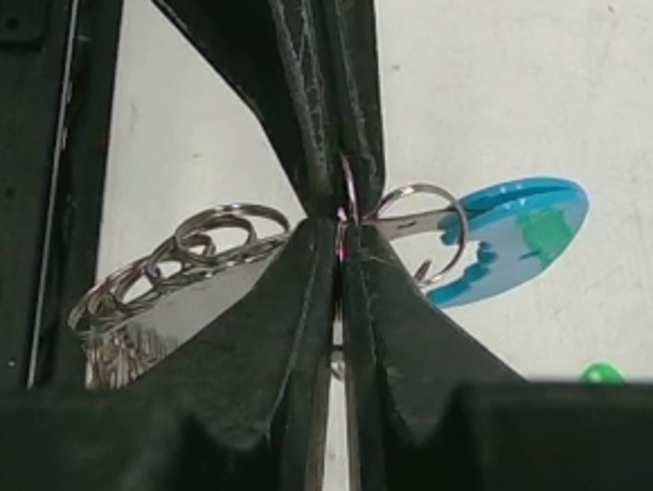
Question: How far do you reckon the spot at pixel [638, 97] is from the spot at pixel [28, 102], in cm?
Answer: 31.7 centimetres

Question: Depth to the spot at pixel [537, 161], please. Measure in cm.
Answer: 45.4 centimetres

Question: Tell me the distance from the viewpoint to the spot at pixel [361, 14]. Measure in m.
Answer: 0.152 metres

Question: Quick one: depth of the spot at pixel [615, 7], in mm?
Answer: 487 millimetres

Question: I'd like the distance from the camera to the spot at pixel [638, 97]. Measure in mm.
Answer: 472 millimetres

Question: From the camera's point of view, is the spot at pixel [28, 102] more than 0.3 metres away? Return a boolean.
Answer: true

